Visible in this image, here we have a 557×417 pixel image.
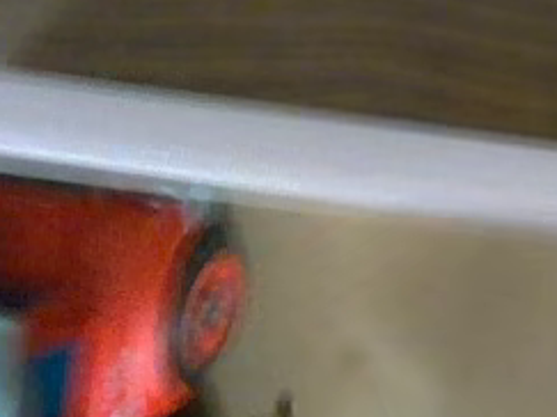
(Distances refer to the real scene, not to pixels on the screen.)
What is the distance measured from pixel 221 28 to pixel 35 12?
0.047 m

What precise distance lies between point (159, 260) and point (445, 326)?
6.7 centimetres

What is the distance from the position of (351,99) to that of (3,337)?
0.276ft

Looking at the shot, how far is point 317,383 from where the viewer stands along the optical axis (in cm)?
18.2

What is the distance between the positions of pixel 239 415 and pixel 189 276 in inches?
2.07

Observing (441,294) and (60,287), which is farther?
(441,294)

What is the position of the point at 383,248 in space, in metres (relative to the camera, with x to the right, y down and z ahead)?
(0.025, 0.009, 0.172)

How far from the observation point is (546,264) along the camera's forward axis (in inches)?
6.26

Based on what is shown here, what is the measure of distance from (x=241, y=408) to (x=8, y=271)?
0.071 m

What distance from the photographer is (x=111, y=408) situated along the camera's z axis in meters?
0.145

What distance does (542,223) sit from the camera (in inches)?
6.20

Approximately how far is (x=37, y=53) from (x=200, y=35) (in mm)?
42

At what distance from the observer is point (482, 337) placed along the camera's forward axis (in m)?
0.167

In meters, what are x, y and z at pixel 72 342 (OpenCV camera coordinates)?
(-0.034, 0.023, 0.137)

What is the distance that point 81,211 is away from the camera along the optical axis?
0.146 meters

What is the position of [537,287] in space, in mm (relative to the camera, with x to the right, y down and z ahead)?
(58, 18, 161)

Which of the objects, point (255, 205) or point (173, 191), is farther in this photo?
point (255, 205)

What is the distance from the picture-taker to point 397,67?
6.44 inches

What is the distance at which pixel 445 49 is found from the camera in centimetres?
15.9

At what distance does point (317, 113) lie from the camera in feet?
0.563

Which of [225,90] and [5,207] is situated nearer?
[5,207]
